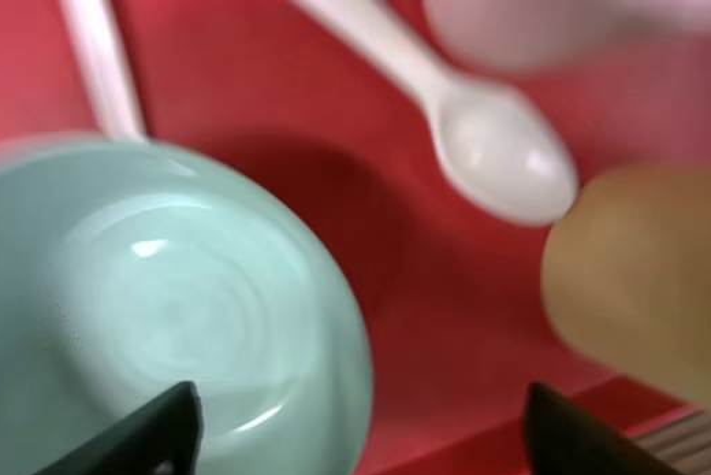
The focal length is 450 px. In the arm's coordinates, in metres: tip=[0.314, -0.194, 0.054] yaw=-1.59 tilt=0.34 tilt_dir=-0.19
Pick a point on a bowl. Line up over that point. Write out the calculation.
Bowl: pixel (129, 275)
Spot straight below the gripper: (352, 322)
Offset right in the image ≈ -0.072 m
Offset up in the image ≈ 0.019 m
Image right, in the arm's axes = (cos(yaw), sin(yaw)) = (cos(-1.59), sin(-1.59)) = (-0.019, -1.000)
Image up, in the arm's axes = (-sin(yaw), cos(yaw)) = (1.000, -0.019)
Move = offset right × image right + offset up × image up = -0.072 × (-0.019, -1.000) + 0.019 × (1.000, -0.019) = (0.020, 0.072) m
Goal = tip + move = (0.314, -0.194) + (0.020, 0.072) = (0.334, -0.122) m
Length of the move = √(0.020² + 0.072²) = 0.075 m
Lined up to begin with (within 0.02 m)? 0.075 ≥ 0.02, so no
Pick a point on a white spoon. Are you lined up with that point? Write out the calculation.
White spoon: pixel (503, 158)
Spot straight below the gripper: (352, 322)
Offset right in the image ≈ 0.047 m
Offset up in the image ≈ 0.057 m
Image right, in the arm's axes = (cos(yaw), sin(yaw)) = (cos(-1.59), sin(-1.59)) = (-0.019, -1.000)
Image up, in the arm's axes = (-sin(yaw), cos(yaw)) = (1.000, -0.019)
Move = offset right × image right + offset up × image up = 0.047 × (-0.019, -1.000) + 0.057 × (1.000, -0.019) = (0.056, -0.048) m
Goal = tip + move = (0.314, -0.194) + (0.056, -0.048) = (0.370, -0.242) m
Length of the move = √(0.056² + (-0.048)²) = 0.074 m
Lined up (within 0.02 m)? 0.074 ≥ 0.02, so no
